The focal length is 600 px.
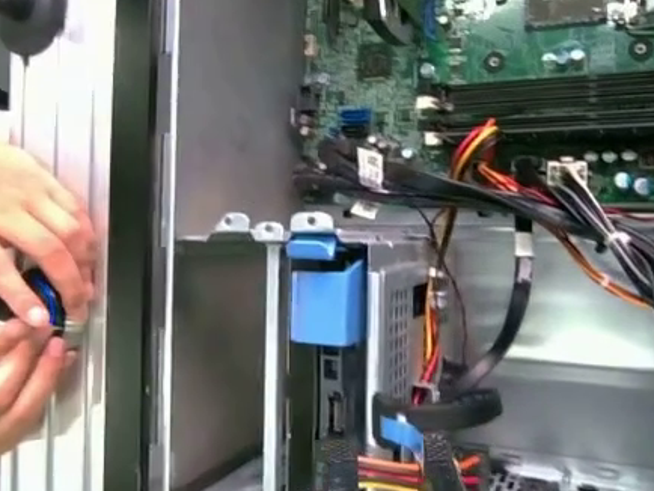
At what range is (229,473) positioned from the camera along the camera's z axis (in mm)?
306

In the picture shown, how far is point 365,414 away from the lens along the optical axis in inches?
8.92

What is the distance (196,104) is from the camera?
0.917 feet

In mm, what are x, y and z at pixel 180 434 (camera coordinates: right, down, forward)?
(-65, 83, 270)

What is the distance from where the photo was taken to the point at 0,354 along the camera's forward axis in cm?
42.7

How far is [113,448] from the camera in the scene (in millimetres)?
238

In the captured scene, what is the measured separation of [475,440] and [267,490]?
16.4 centimetres

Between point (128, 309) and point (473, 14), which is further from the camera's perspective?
point (473, 14)

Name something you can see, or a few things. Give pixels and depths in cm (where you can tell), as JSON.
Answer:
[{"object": "disk", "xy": [326, 289], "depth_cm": 21.8}, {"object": "case wall", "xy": [223, 77], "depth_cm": 29.9}, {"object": "black cable", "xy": [449, 407]}]

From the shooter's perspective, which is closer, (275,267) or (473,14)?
(275,267)

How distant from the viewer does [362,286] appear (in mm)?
227

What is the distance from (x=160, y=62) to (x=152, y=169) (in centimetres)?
4.3

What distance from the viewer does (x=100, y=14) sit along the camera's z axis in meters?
0.470

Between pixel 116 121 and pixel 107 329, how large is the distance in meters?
0.082

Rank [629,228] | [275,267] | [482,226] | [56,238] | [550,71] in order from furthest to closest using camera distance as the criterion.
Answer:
1. [56,238]
2. [482,226]
3. [550,71]
4. [629,228]
5. [275,267]

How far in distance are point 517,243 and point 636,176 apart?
77mm

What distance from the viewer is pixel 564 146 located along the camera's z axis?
306mm

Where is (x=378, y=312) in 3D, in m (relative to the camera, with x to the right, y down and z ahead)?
(0.020, 0.025, 0.224)
